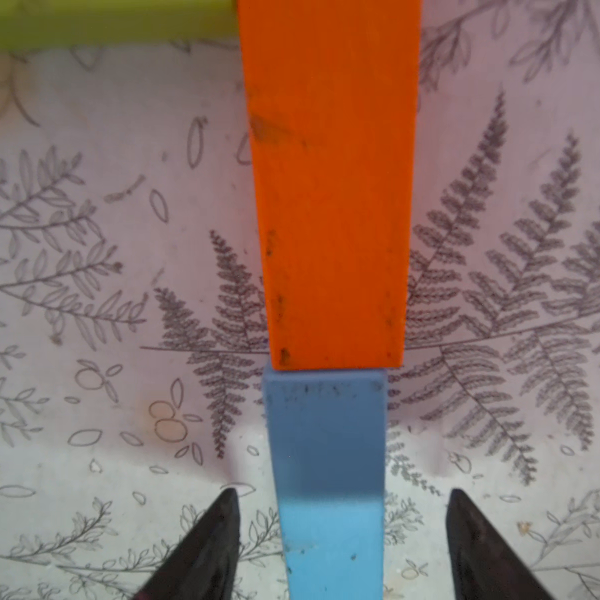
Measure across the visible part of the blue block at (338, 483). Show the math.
True size ≈ 2.7 cm
Opposite edges: (274, 482), (384, 485)
Apparent size = √((384 - 274)² + (485 - 482)²) = 110 px
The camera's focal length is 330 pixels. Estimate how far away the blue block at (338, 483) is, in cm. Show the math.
Distance from the camera = focal length · true size / apparent size = 330 · 2.7 / 110 = 8.1 cm
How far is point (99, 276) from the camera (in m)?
0.077
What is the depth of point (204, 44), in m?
0.062
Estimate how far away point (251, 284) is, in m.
0.078
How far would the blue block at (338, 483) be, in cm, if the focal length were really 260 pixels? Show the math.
Distance from the camera = focal length · true size / apparent size = 260 · 2.7 / 110 = 6.4 cm
